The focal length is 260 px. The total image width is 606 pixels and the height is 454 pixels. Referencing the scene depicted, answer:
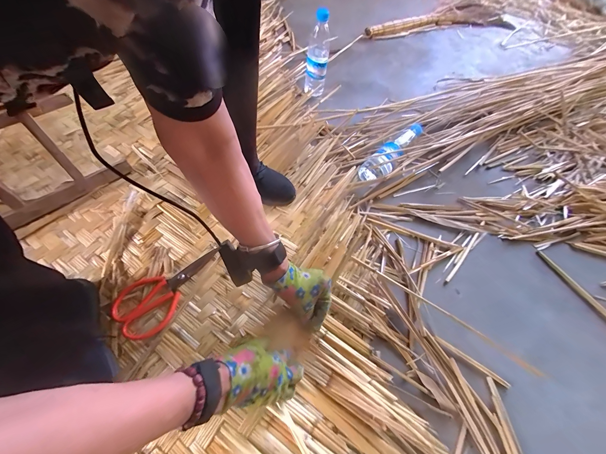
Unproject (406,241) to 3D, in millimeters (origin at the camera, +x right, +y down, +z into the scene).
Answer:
(232, 33, 586)

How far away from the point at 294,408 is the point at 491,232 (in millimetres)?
578

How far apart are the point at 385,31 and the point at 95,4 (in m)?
1.270

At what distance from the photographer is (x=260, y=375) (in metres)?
0.413

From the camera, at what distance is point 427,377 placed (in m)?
0.448

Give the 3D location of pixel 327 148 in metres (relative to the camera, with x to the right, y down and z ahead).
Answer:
(0.064, -0.203, 0.672)

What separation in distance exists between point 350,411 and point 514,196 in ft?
2.118

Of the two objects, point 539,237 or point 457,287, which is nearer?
point 457,287

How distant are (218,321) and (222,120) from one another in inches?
13.04

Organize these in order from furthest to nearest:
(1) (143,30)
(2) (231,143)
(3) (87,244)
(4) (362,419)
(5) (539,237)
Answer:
(5) (539,237) > (3) (87,244) > (4) (362,419) > (2) (231,143) > (1) (143,30)

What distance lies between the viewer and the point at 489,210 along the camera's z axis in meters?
0.651

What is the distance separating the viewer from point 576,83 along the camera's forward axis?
3.195 feet

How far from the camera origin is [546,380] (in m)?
0.459

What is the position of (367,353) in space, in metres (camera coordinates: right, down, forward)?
(0.112, 0.219, 0.450)

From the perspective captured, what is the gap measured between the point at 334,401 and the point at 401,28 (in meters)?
1.386

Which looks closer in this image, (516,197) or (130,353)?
(130,353)

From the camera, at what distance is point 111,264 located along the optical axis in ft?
1.610

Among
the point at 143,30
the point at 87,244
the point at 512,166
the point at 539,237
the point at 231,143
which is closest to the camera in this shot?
the point at 143,30

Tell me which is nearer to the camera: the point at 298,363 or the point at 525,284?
the point at 298,363

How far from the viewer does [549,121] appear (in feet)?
2.768

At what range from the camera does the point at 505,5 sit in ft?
4.807

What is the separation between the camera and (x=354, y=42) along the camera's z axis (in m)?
0.984

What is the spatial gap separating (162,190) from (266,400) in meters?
0.471
